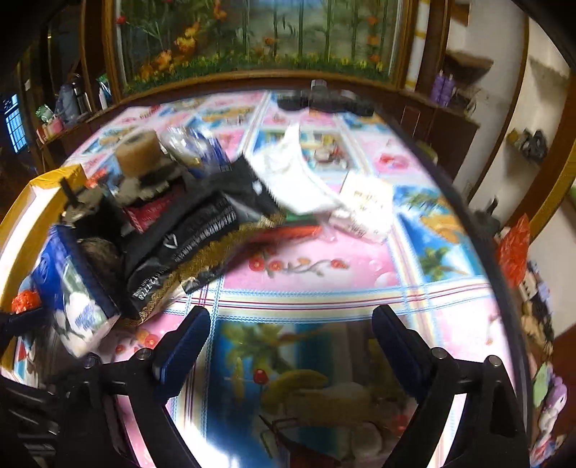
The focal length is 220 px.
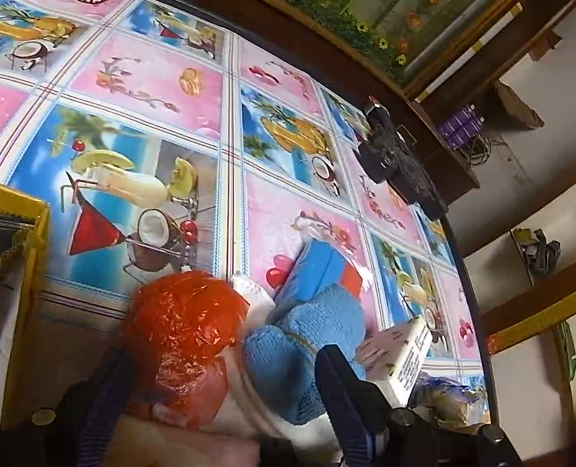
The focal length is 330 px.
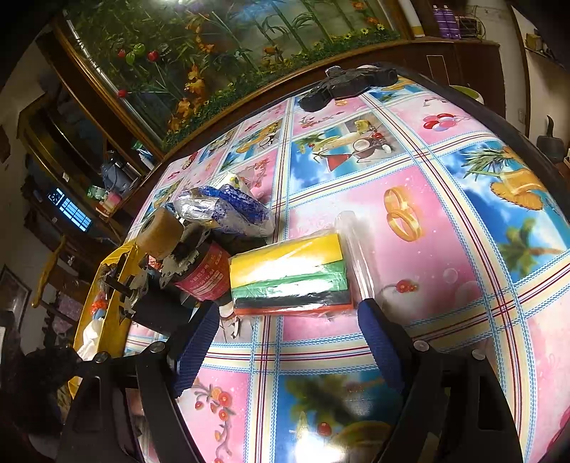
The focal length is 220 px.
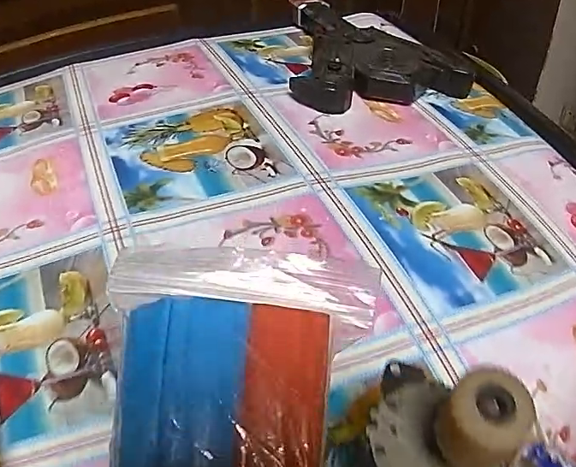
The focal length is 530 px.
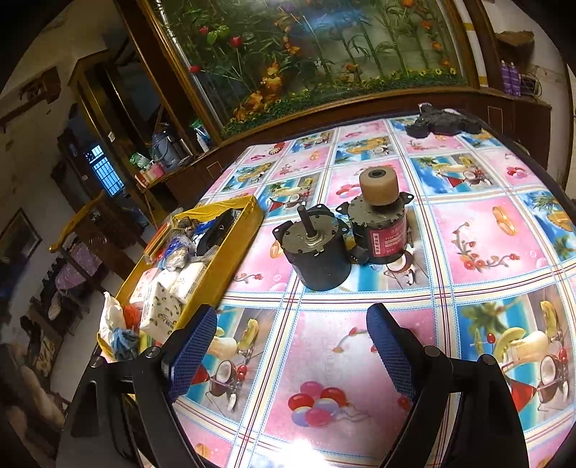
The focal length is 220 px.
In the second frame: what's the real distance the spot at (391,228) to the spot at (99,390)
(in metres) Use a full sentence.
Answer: The real-world distance between the spot at (391,228) and the spot at (99,390) is approximately 0.355 metres.
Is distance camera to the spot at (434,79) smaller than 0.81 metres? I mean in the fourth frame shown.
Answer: Yes.
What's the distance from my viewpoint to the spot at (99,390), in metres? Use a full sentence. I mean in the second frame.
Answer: From the lens, the spot at (99,390) is about 0.073 metres away.
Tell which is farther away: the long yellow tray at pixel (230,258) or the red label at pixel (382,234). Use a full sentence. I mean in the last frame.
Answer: Of the long yellow tray at pixel (230,258) and the red label at pixel (382,234), the one sitting further away is the long yellow tray.
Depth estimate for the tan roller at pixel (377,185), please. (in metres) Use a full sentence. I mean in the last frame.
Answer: Measured from the camera, the tan roller at pixel (377,185) is 0.159 metres away.
